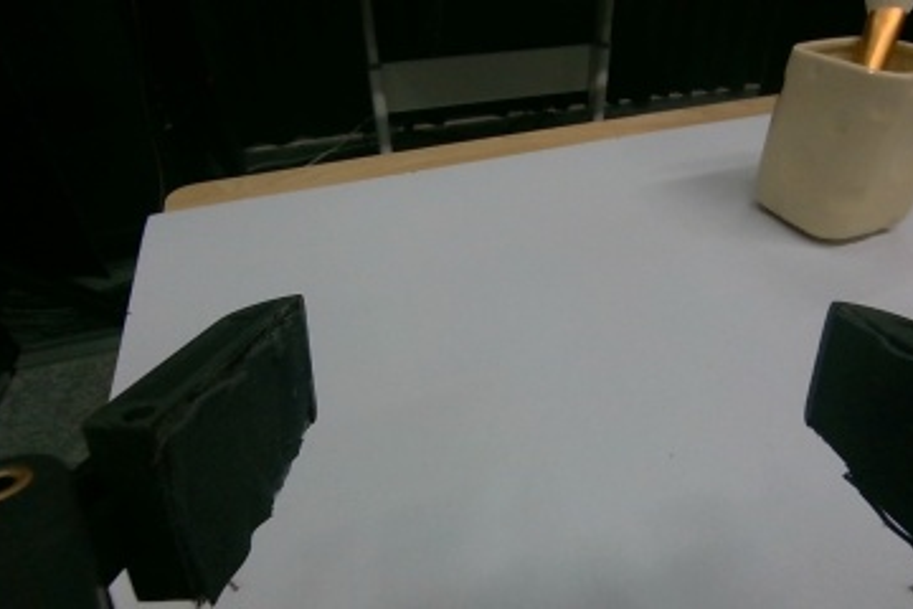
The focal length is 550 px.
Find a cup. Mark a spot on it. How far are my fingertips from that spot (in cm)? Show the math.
Where the fingertips would meet: pixel (556, 341), depth ≈ 11.4 cm
Cup: pixel (863, 135), depth ≈ 32.1 cm
Forward = object depth - fingertip depth = 32.1 - 11.4 = 20.7 cm
Right of the fingertips ≈ 19.8 cm
Down from the fingertips ≈ -10.7 cm
Straight-line distance = sqrt(forward^2 + right^2 + down^2) = sqrt(20.7^2 + 19.8^2 + (-10.7)^2) = 30.6 cm
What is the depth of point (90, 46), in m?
1.116
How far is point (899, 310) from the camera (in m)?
0.314
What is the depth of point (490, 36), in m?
1.997
